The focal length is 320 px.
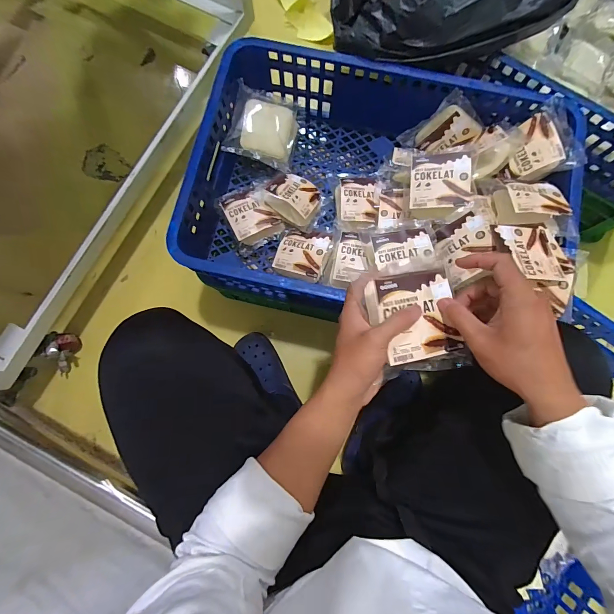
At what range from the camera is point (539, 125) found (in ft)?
1.732

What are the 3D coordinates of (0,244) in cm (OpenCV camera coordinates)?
(-86.6, -17.6, 89.8)

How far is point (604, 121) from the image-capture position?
1.780 ft

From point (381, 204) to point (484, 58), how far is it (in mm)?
306

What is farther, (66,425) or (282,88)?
(66,425)

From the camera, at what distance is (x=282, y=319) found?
0.744 meters

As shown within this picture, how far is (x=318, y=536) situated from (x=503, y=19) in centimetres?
78.0

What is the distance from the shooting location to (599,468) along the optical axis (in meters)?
0.252

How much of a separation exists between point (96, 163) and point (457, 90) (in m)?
0.811

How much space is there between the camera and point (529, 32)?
52.9cm

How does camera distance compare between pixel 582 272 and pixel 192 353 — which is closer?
pixel 192 353

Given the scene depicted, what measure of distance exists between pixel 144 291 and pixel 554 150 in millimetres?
842

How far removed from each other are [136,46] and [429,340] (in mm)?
1114

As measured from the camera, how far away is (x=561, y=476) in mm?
267

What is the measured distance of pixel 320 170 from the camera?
660mm

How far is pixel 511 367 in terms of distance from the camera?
10.93 inches

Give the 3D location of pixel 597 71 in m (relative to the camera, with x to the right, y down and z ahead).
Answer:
(0.561, -0.455, 0.613)

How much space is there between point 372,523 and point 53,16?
135.3cm

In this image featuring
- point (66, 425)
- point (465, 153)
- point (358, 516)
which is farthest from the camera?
point (66, 425)

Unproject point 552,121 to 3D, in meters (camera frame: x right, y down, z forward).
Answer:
(0.401, -0.303, 0.519)

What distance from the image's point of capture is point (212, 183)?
1.866ft

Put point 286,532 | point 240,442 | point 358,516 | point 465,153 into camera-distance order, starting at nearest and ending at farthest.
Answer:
point 286,532 → point 358,516 → point 240,442 → point 465,153

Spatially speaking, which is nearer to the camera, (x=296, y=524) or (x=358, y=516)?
(x=296, y=524)
